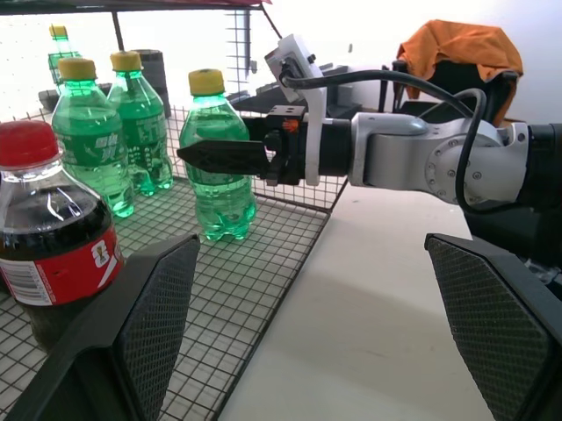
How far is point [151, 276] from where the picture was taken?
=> About 0.072m
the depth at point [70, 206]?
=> About 0.186m
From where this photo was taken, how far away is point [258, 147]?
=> About 0.267m
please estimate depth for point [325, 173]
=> About 0.283m
